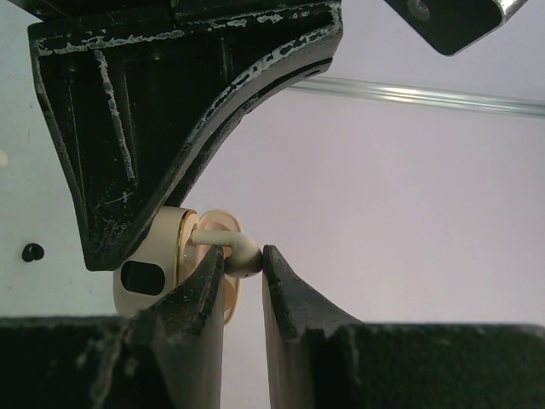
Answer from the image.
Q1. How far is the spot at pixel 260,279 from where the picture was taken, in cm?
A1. Close to 78.8 centimeters.

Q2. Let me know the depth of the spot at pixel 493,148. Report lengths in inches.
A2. Estimated at 35.8 inches.

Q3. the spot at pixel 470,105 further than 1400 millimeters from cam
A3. no

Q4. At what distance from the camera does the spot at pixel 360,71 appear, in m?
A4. Estimated at 0.897 meters.

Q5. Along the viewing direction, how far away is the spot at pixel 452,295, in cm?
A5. Somewhere near 79.3 centimeters.

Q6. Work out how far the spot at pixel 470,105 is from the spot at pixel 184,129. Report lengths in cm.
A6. I get 97.9 centimeters.

